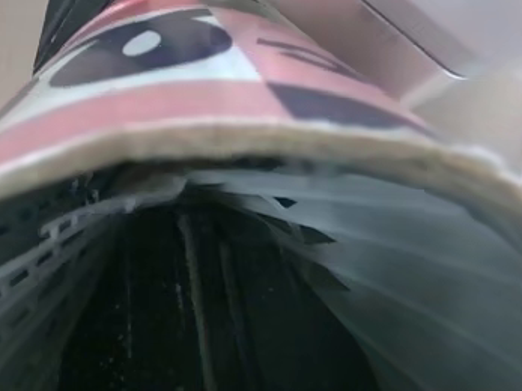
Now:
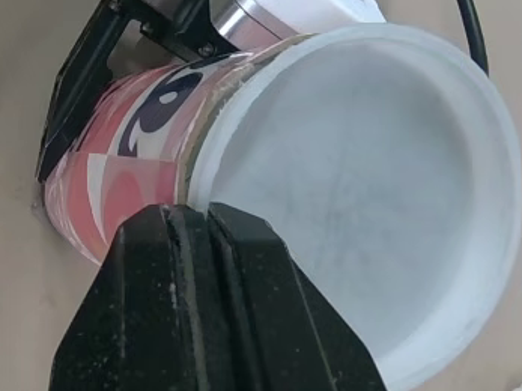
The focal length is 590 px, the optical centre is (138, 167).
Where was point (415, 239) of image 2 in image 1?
out of view
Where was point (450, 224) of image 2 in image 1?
out of view
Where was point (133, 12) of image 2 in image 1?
moved
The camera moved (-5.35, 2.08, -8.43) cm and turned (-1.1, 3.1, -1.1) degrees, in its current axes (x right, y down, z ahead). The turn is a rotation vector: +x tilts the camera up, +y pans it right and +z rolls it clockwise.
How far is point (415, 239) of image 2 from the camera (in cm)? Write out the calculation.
In image 1: out of view, so can't triangulate
Depth by eye: about 12.3 cm
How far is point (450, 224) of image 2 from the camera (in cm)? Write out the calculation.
In image 1: out of view, so can't triangulate
Depth by eye: about 12.1 cm
